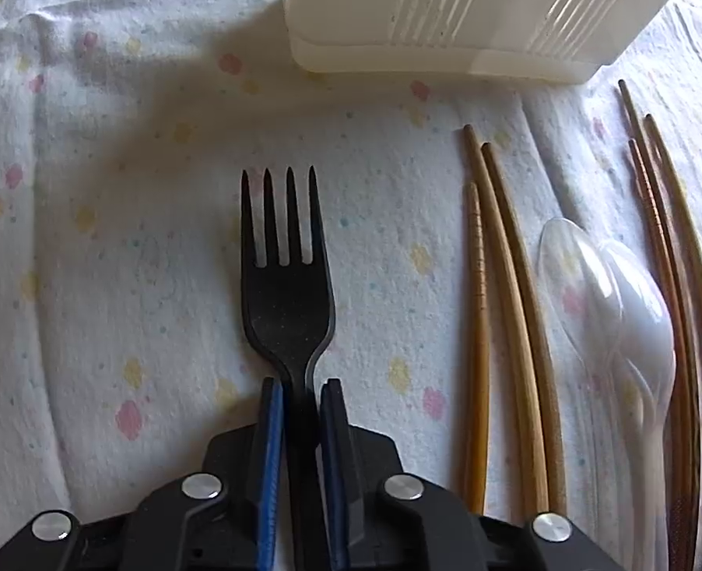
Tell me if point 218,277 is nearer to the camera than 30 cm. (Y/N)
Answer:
Y
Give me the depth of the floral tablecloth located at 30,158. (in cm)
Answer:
approx. 13 cm
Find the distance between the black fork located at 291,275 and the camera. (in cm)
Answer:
approx. 13 cm
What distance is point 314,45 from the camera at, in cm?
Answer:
approx. 14 cm
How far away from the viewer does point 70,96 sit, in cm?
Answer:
approx. 14 cm
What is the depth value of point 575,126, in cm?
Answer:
approx. 17 cm
